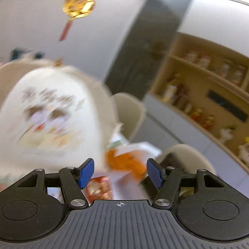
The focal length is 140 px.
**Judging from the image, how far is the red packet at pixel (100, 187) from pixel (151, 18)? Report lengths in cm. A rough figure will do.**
I get 196 cm.

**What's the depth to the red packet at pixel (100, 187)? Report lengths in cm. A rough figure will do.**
Looks like 36 cm.

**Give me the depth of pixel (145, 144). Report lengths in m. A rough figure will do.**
Approximately 0.43 m.

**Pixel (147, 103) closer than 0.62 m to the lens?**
no

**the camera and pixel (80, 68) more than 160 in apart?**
no

